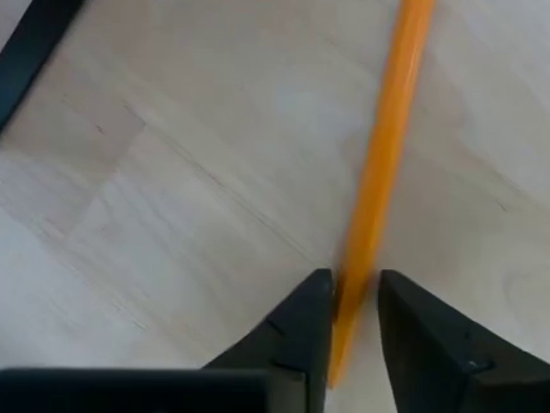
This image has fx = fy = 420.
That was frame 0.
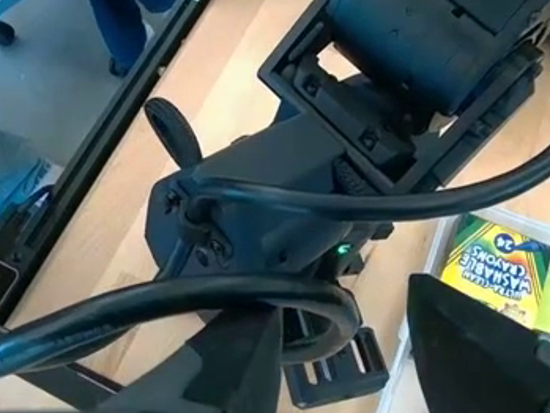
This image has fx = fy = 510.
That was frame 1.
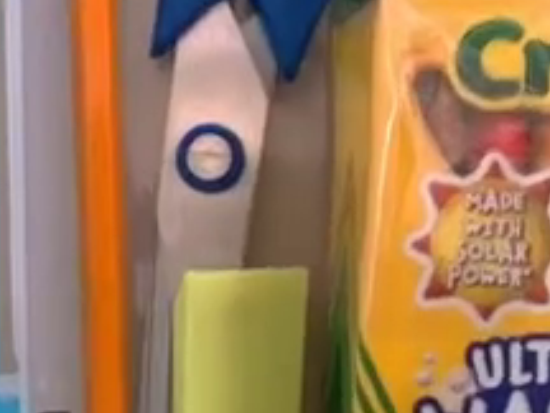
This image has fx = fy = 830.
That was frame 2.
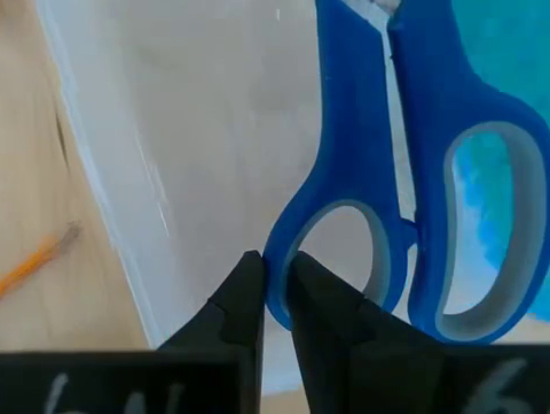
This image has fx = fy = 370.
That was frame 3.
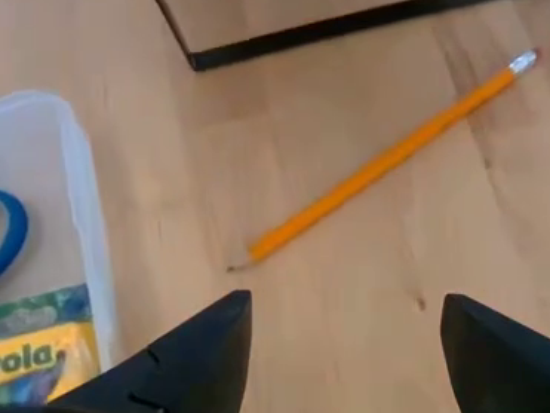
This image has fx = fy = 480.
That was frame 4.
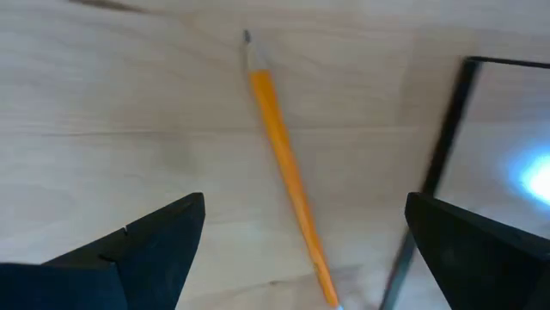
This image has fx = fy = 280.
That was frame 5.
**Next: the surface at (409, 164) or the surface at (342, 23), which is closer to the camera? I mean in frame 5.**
The surface at (342, 23)

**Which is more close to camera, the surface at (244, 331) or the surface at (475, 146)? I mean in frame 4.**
The surface at (244, 331)

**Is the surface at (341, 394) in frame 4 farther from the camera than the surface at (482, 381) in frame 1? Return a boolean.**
True

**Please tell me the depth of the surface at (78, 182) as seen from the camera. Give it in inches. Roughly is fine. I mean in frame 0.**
About 5 in

